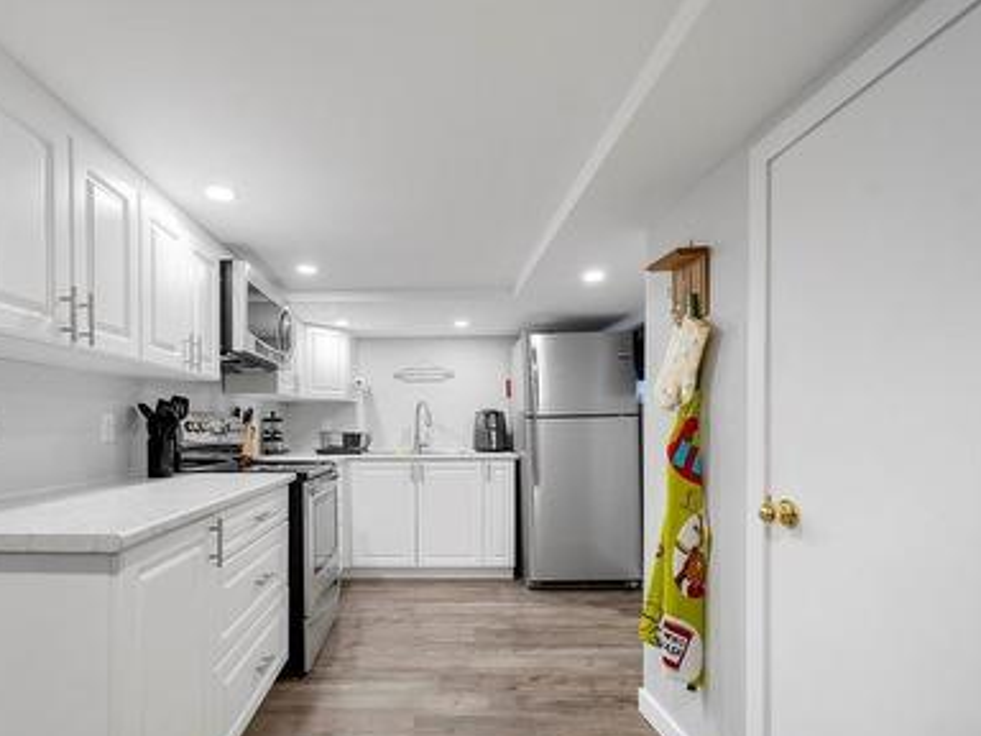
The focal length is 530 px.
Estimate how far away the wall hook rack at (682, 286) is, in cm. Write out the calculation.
Endpoints: (679, 246), (679, 319)
Physical span ≈ 24.3 cm
Span in the image = 319 - 246 = 73 px
Depth = focal length × physical span / span in the image = 530 × 24.3 / 73 = 176.4 cm
